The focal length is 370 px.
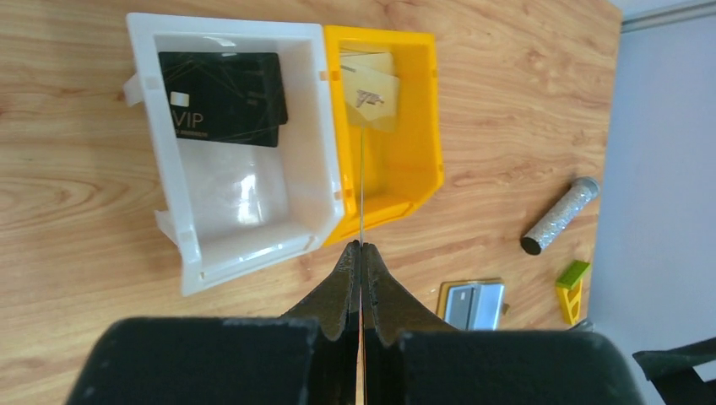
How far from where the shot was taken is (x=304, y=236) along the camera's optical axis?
309 millimetres

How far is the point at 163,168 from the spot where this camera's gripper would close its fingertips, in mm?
132

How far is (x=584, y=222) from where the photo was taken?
805 millimetres

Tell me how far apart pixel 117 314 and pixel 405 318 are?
280 millimetres

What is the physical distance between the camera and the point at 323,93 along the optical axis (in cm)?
26.4

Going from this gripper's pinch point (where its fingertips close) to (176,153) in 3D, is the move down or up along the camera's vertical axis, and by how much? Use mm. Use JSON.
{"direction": "up", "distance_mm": 47}

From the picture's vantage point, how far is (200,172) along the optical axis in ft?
0.953

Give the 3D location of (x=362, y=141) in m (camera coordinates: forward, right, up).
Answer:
(0.379, -0.002, 0.067)

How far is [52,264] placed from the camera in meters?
0.241

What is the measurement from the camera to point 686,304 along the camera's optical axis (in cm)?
77.6

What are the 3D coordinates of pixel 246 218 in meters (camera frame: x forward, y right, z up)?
(0.320, -0.103, -0.011)

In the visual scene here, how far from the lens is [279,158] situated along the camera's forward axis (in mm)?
330

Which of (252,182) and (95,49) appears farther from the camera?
(252,182)

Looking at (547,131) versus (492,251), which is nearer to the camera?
(492,251)

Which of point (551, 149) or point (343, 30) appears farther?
point (551, 149)

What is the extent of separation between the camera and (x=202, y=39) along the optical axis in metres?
0.215

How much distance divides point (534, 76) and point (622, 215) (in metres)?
0.478

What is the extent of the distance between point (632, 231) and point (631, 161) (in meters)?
0.162

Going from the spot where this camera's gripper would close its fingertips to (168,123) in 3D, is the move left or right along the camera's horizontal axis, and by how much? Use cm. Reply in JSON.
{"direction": "left", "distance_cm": 10.9}

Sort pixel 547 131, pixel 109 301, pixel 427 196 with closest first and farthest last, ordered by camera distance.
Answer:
pixel 109 301
pixel 427 196
pixel 547 131

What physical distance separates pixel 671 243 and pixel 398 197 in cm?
75.0

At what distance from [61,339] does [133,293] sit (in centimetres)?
5.0

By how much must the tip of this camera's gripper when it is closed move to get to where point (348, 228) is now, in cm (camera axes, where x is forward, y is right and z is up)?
(18.6, -1.4, -0.3)

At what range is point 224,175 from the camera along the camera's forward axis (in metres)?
0.302

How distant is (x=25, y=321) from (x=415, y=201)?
321 millimetres

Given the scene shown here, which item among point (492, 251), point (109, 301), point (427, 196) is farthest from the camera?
point (492, 251)

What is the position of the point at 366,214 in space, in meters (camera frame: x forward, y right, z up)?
(0.349, 0.002, -0.008)
